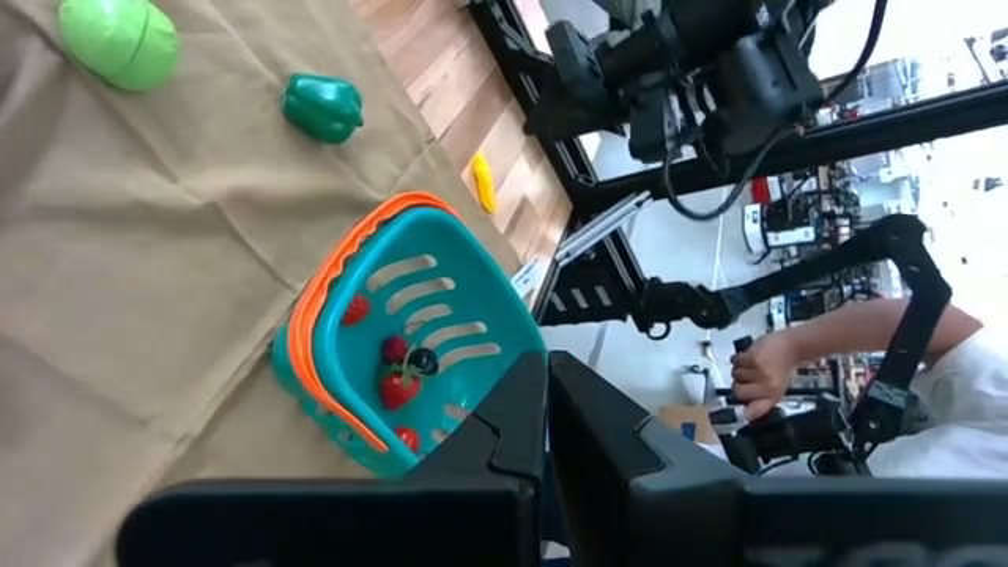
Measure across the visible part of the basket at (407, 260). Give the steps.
Actual span ≈ 16.6 cm
Edge pixels: (306, 412), (489, 257)
Apparent span = √((489 − 306)² + (412 − 257)²) = 240 px
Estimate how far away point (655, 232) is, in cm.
336.3
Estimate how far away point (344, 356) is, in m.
0.39
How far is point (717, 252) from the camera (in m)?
4.67
